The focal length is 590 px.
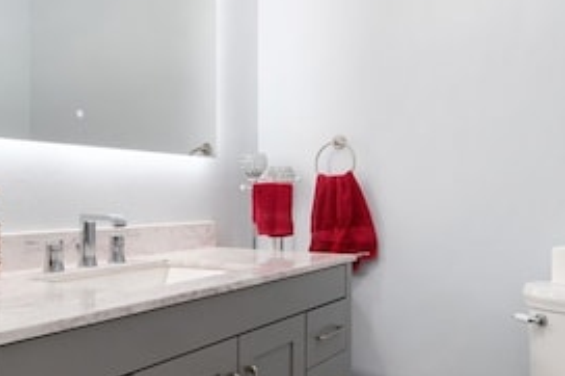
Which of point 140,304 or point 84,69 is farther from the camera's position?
point 84,69

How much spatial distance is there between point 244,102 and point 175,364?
134 centimetres

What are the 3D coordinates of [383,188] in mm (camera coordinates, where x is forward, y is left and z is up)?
(2099, -358, -2)

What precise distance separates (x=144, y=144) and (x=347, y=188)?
2.34 ft

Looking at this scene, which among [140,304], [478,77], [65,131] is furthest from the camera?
[478,77]

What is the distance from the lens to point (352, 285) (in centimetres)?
198

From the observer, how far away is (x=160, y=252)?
1.86 meters

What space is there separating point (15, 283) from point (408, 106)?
1.37 metres

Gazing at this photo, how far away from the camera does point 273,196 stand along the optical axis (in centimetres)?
206

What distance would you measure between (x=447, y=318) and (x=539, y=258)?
0.36 metres

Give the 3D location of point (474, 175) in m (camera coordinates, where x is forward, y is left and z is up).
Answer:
(1.95, -0.63, 0.04)

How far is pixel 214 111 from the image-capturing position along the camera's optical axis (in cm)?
214

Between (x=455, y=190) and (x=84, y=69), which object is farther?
(x=455, y=190)

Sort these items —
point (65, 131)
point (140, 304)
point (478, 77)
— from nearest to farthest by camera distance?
point (140, 304) < point (65, 131) < point (478, 77)

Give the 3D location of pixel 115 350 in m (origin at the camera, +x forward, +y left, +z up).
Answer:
(0.99, 0.28, -0.28)

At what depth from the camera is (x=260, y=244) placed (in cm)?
231

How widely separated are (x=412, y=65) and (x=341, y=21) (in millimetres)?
329

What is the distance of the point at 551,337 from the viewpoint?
157 centimetres

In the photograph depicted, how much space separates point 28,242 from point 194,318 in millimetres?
540

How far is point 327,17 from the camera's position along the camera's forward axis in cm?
223

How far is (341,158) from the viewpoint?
2184 millimetres

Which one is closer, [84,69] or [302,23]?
[84,69]

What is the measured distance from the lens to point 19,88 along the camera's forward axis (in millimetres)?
1476
